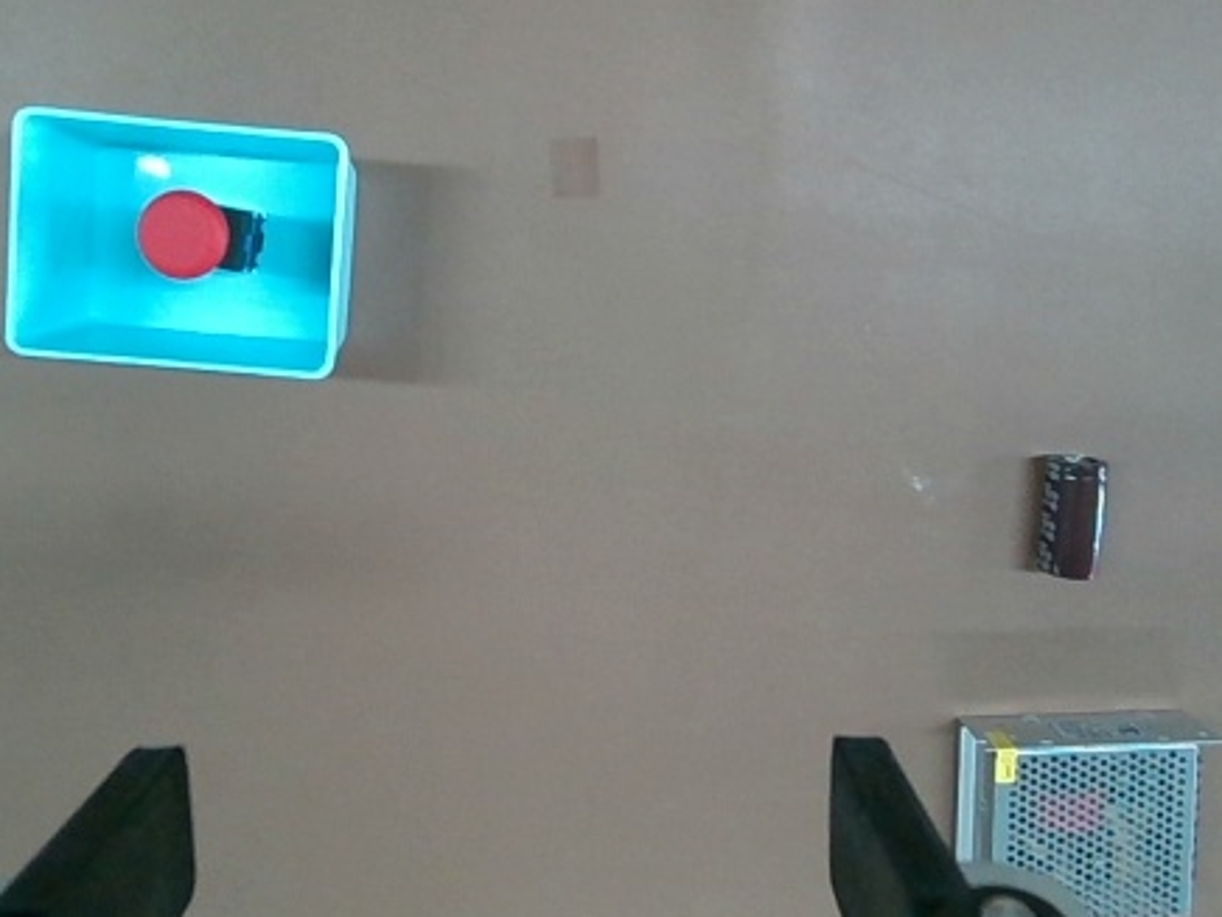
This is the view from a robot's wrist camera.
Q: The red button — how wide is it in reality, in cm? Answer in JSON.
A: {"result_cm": 3.8}
